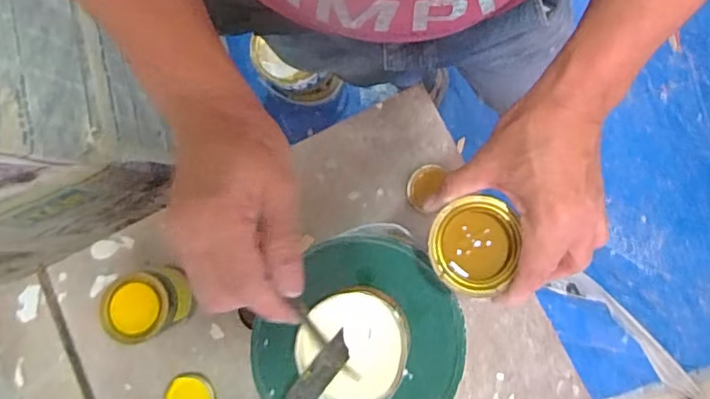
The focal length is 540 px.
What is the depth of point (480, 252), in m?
0.392
